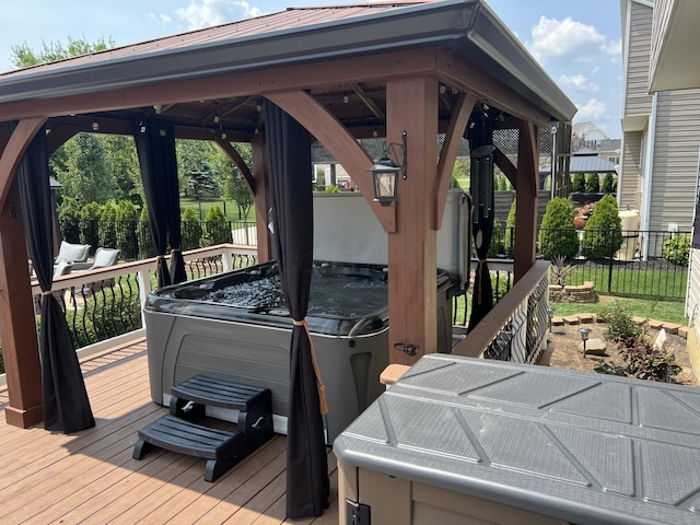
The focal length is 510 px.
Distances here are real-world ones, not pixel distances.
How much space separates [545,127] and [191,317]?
3700 mm

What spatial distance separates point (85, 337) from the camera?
18.3 feet

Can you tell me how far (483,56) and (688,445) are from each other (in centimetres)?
173

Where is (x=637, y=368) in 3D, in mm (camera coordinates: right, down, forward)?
(2576, 947, 4562)

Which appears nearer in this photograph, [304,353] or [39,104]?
[304,353]

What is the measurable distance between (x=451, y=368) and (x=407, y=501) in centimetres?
75

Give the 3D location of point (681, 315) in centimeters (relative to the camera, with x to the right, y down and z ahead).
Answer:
(457, 73, 700)

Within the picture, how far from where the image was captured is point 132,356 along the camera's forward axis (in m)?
5.15

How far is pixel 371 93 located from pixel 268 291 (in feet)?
6.55

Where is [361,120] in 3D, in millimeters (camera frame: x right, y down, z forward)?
(128, -1576, 5660)

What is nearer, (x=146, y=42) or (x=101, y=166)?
(x=146, y=42)

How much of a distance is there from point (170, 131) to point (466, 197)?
2901 millimetres

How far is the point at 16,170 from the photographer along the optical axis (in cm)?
339

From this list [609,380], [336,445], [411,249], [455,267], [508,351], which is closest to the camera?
[336,445]

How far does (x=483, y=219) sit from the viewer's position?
16.8 feet

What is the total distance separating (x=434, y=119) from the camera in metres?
2.22

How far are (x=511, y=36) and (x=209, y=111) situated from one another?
362cm

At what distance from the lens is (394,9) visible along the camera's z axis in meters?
1.94

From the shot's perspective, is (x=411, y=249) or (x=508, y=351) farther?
(x=508, y=351)

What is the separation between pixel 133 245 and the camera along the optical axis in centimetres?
1480

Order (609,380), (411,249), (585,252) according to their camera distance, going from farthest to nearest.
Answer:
(585,252)
(411,249)
(609,380)

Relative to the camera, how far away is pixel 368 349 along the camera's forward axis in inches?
123

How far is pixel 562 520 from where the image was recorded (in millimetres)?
1180
